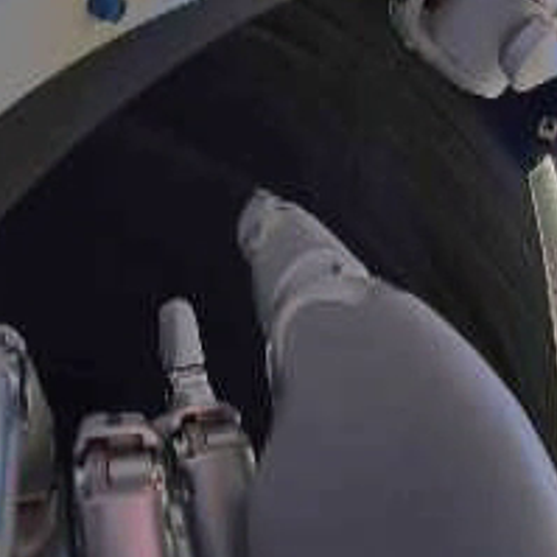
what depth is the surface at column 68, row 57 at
0.236 metres
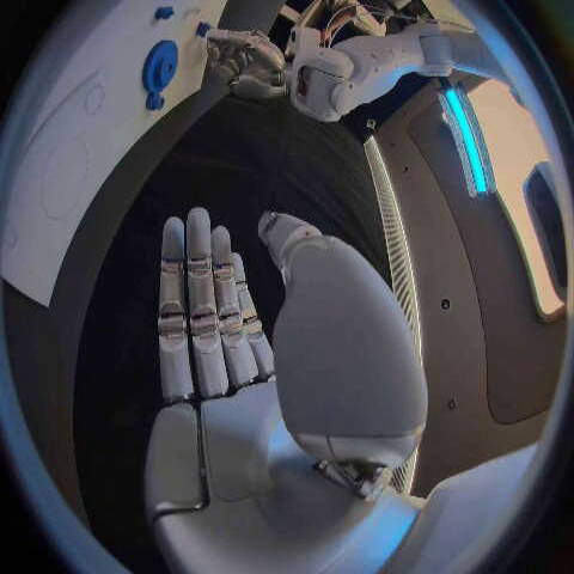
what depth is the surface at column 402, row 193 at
1.302 metres
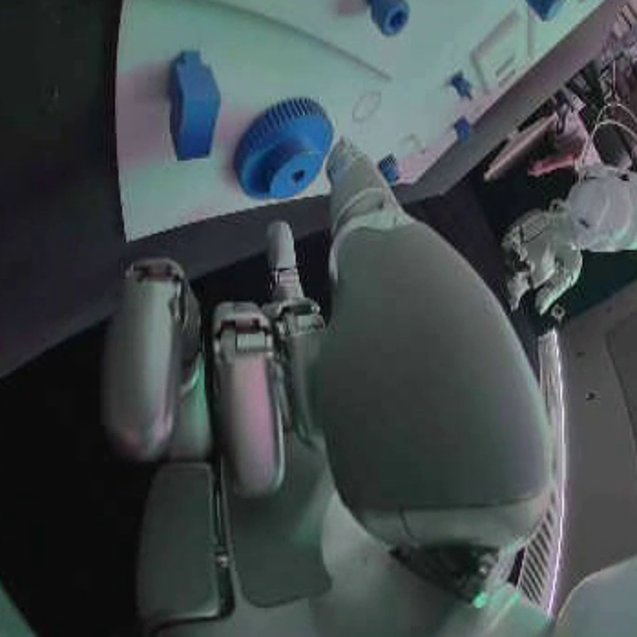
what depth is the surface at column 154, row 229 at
0.133 metres
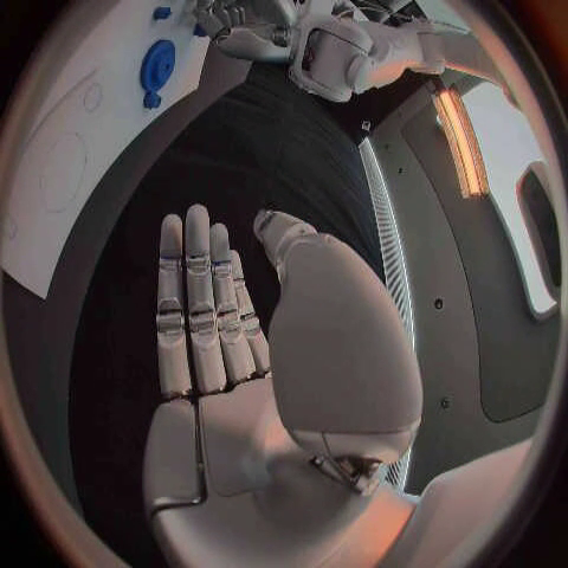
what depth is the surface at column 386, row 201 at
1.386 metres
